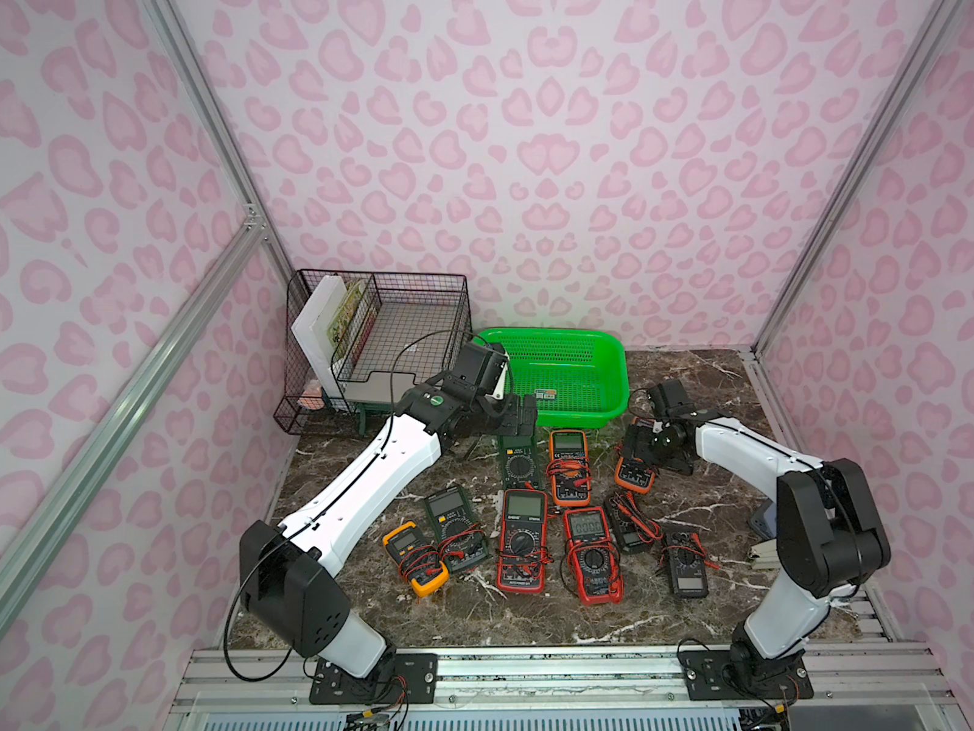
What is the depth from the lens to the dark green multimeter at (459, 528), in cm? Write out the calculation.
Opposite edges: (436, 535), (482, 522)
Actual size ≈ 9.2 cm
Apparent size = sqrt((482 - 436)^2 + (535 - 522)^2) = 48 px
Focal length ≈ 460 px
Distance = focal length * actual size / apparent size = 460 * 9.2 / 48 = 88.2 cm
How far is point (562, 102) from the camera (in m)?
0.82
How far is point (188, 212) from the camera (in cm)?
78.9
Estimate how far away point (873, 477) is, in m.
0.90
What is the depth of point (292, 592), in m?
0.41
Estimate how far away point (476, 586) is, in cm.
84.9
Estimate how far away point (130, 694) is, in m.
0.66
